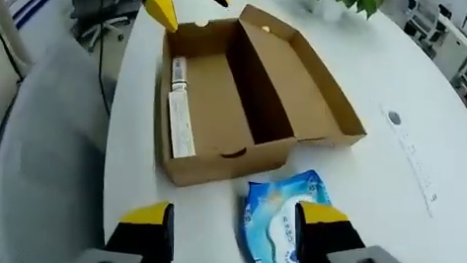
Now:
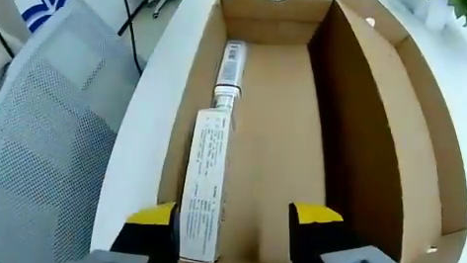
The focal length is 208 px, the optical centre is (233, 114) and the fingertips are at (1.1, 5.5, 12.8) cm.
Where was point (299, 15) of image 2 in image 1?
[217, 34]
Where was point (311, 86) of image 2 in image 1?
[230, 77]
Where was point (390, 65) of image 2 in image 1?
[283, 56]
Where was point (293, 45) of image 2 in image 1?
[216, 54]
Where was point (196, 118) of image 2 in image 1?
[169, 95]
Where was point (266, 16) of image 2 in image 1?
[195, 38]
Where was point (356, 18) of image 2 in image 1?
[254, 29]
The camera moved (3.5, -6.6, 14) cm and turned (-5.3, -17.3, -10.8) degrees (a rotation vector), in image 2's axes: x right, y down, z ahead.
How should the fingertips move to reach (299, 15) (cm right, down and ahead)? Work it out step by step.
In image 1: (217, 34)
Lens distortion: too large to triangulate
Depth by eye: about 24.7 cm
Right of the camera: about 8.8 cm
Down from the camera: about -13.2 cm
From the fingertips = (right, down, depth) - fingertips = (8.8, -13.2, 24.7) - (1.1, 5.5, 12.8) = (7.7, -18.7, 11.9) cm
Between the fingers? no
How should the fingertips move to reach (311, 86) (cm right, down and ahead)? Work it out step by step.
In image 1: (230, 77)
Lens distortion: small
Without the rotation = (230, 77) rotated by (5.3, 17.3, 10.8) degrees = (304, 61)
Disparity in y = 61 - 86 = -25 px
Pixels from centre = 61 - 114 = -53 px
Depth = (focal length * move down - pixels from centre * move ahead) / disparity = (208 * (-6.6) - (-53) * 14) / (-25) = (-1372.8 - (-742)) / (-25) = -630.8 / (-25) = 25.2 cm
Right of the camera: about 9.9 cm
Down from the camera: about -3.5 cm
From the fingertips = (right, down, depth) - fingertips = (9.9, -3.5, 25.2) - (1.1, 5.5, 12.8) = (8.8, -9.0, 12.4) cm
Between the fingers? no
